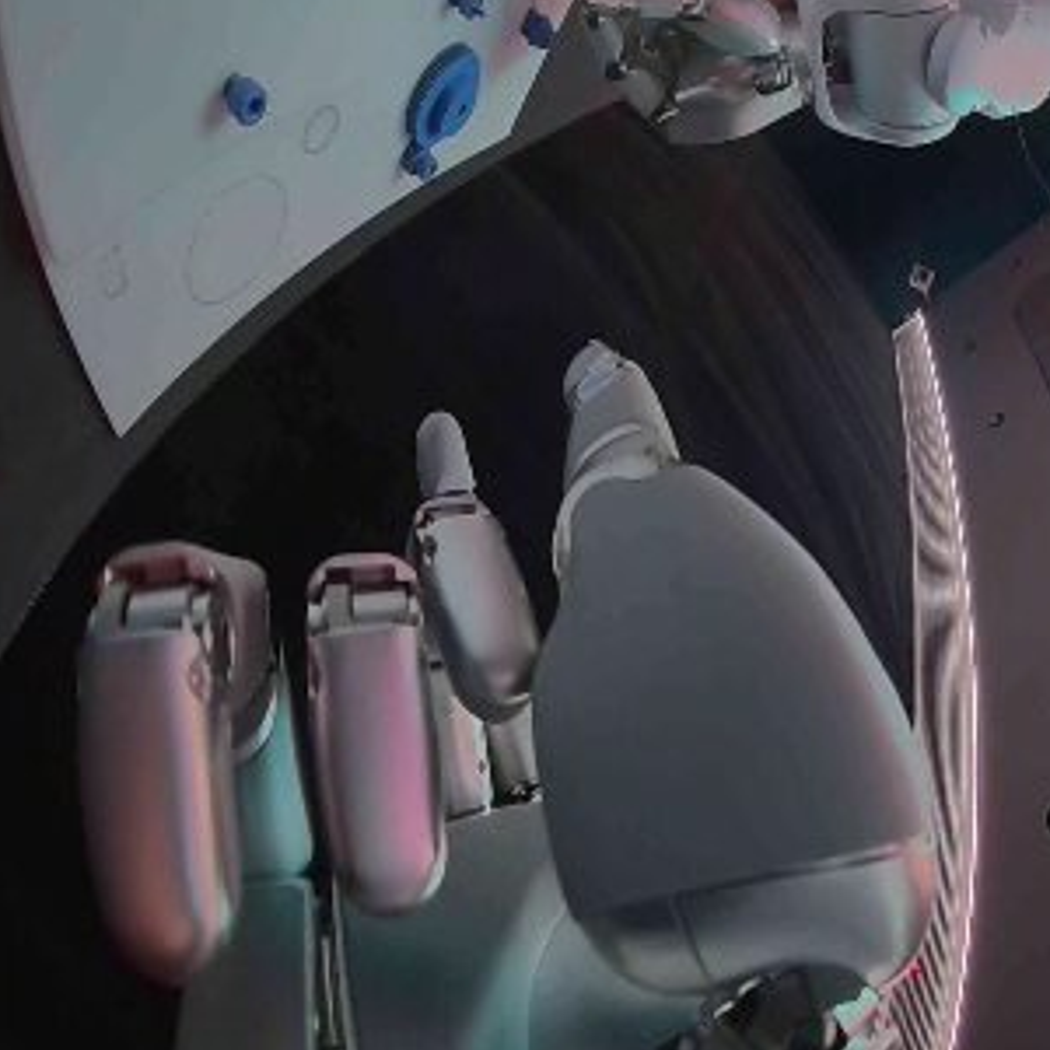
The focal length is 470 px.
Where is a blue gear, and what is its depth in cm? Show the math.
Location: (446, 89)
Endpoints: (410, 168), (469, 49)
Apparent size = sqrt((469 - 410)^2 + (168 - 49)^2) = 133 px
Real size ≈ 7.6 cm
Depth = focal length * real size / apparent size = 470 * 7.6 / 133 = 26.9 cm
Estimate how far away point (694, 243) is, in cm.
114.7
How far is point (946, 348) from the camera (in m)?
1.793
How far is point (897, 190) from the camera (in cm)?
182.8
